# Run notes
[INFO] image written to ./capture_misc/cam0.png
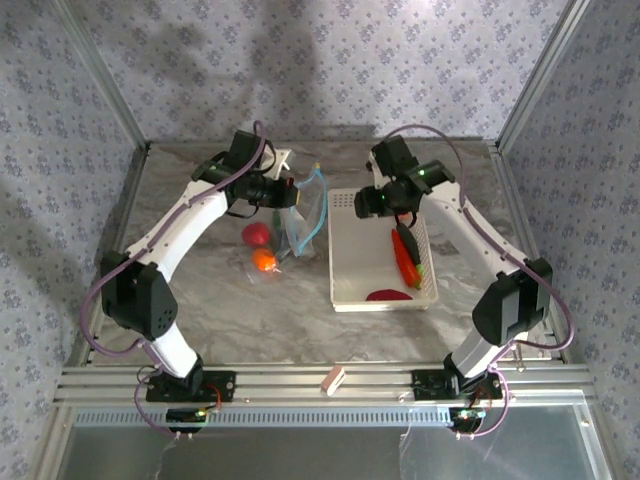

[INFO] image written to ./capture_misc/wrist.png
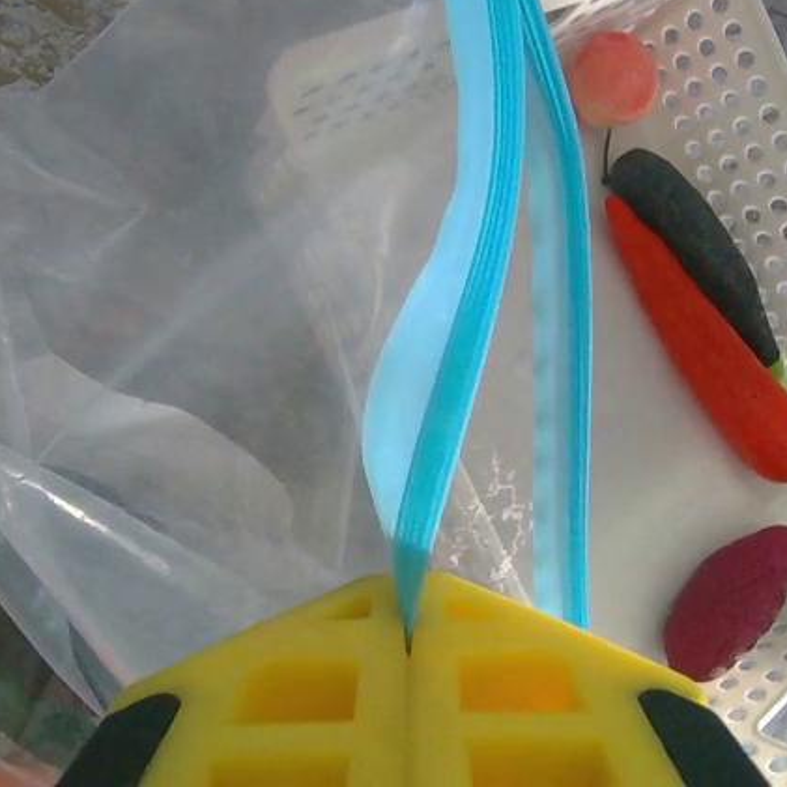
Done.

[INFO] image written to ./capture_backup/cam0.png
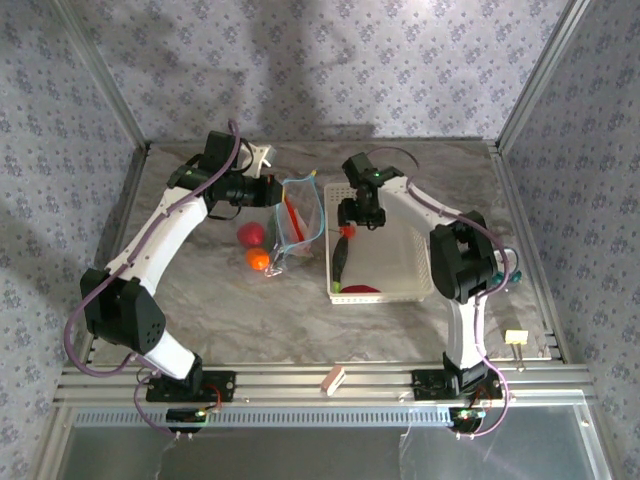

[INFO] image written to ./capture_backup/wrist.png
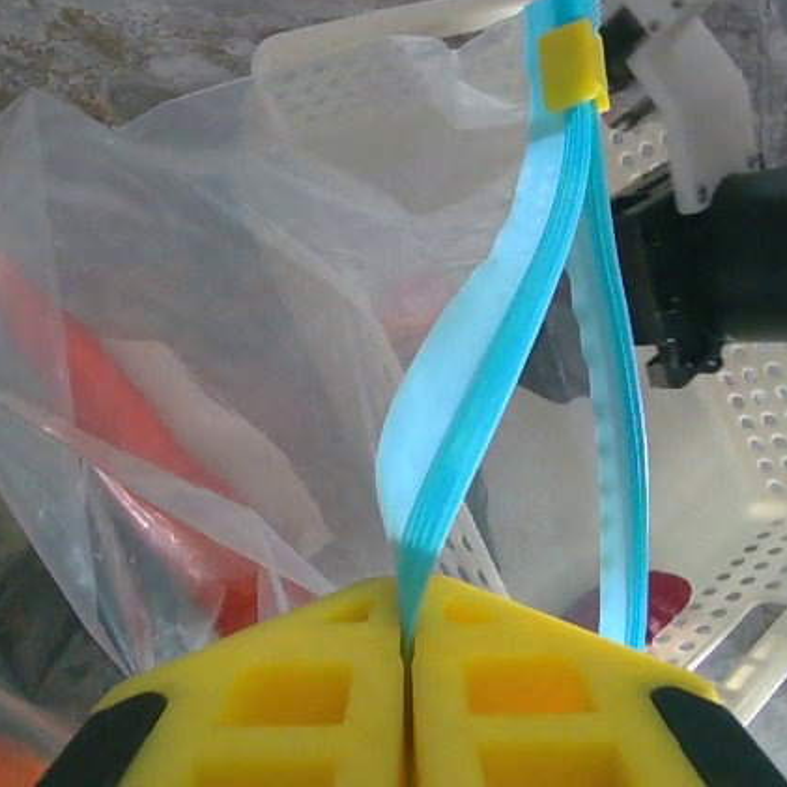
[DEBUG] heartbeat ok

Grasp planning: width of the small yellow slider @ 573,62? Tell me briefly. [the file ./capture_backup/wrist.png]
1.1 cm wide.

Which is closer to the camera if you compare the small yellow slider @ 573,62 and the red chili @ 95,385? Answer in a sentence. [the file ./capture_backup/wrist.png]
It's the small yellow slider.

